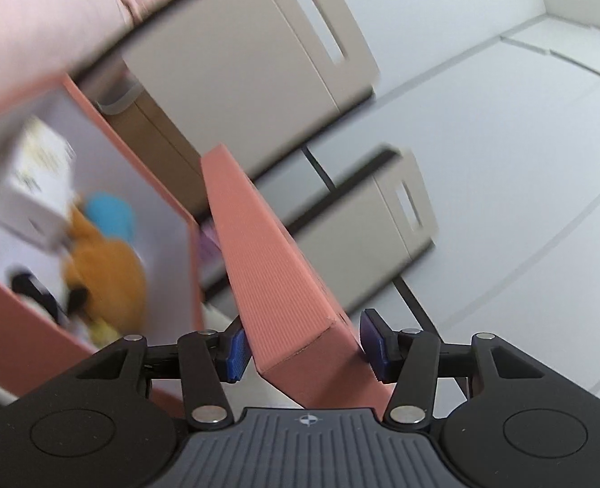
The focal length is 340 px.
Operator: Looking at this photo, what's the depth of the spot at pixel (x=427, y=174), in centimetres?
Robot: 106.6
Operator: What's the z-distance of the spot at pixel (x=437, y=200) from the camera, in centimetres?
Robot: 97.6
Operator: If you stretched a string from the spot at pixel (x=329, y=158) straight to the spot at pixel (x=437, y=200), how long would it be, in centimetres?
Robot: 56.9
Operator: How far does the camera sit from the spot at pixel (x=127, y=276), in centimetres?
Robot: 32.6
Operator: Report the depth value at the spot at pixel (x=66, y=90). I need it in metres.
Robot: 0.324
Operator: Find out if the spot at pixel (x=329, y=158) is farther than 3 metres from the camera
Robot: Nope.
